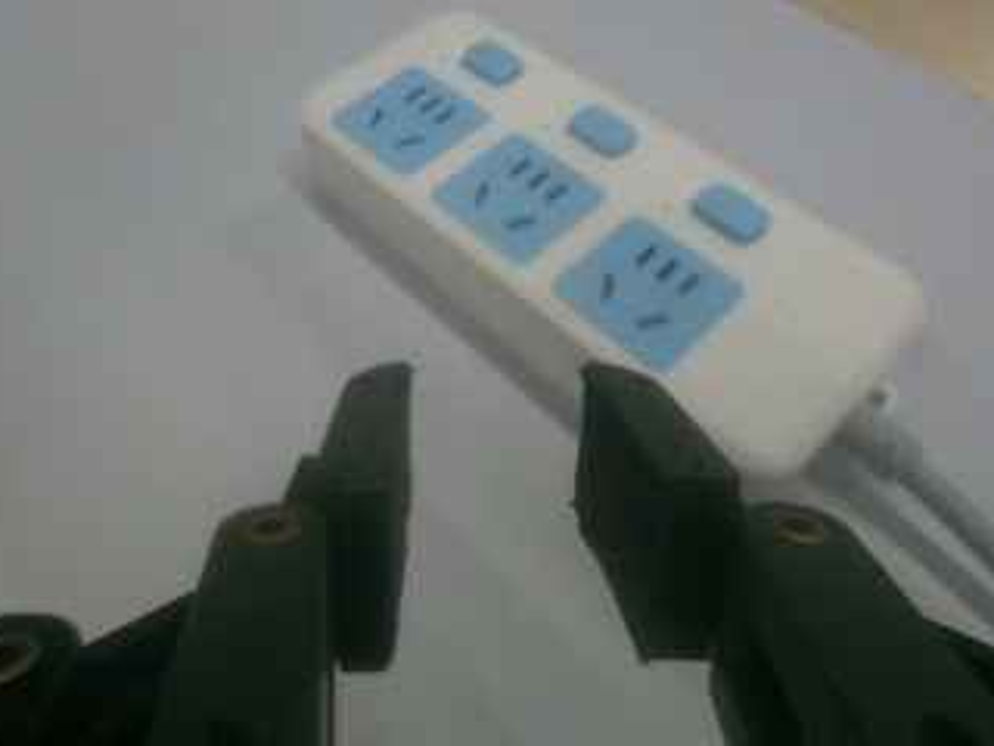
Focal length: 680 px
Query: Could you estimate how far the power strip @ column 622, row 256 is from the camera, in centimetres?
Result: 16.7
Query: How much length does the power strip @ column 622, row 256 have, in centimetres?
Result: 16.5
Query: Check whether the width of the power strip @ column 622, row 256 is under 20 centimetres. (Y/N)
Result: Y
